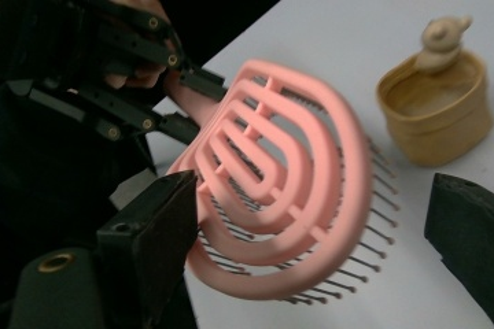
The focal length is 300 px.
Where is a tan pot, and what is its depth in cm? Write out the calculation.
Pixel: (459, 125)
Edge pixels: (386, 116), (487, 101)
Size in pixels = √((487 − 386)² + (116 − 101)²) = 102 px
True size ≈ 7.2 cm
Depth = focal length × true size ÷ size in pixels = 300 × 7.2 ÷ 102 = 21.2 cm
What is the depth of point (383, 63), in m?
0.353
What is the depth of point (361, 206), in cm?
8.9
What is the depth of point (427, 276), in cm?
23.0
